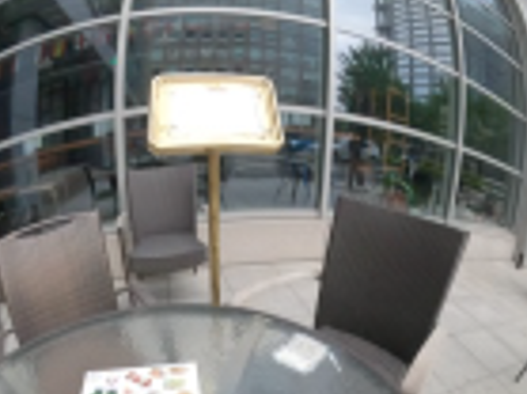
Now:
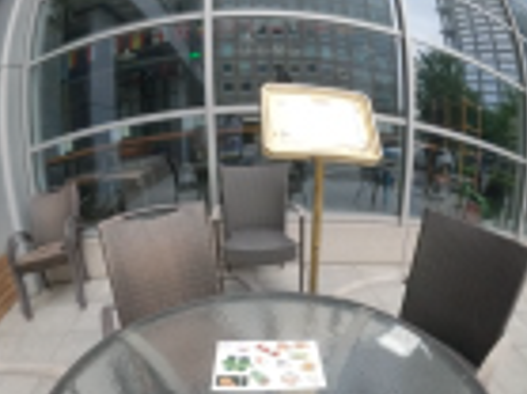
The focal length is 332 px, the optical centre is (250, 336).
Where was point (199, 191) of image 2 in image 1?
[113, 198]
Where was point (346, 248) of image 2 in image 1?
[263, 246]
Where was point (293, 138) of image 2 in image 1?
[183, 130]
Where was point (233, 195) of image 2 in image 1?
[140, 200]
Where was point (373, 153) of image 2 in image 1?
[274, 139]
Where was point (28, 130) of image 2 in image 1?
out of view
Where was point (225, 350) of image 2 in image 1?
[92, 383]
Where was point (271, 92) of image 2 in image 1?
[163, 83]
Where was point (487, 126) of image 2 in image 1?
[415, 116]
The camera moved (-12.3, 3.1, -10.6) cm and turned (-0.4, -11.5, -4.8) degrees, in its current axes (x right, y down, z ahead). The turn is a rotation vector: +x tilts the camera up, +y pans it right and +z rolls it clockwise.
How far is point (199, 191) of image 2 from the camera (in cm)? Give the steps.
Same point in image 1: (113, 198)
Lens distortion: too large to triangulate
Estimated depth ≈ 299.1 cm
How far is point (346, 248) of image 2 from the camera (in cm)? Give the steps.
Same point in image 1: (263, 246)
Lens distortion: too large to triangulate
Estimated depth ≈ 297.3 cm
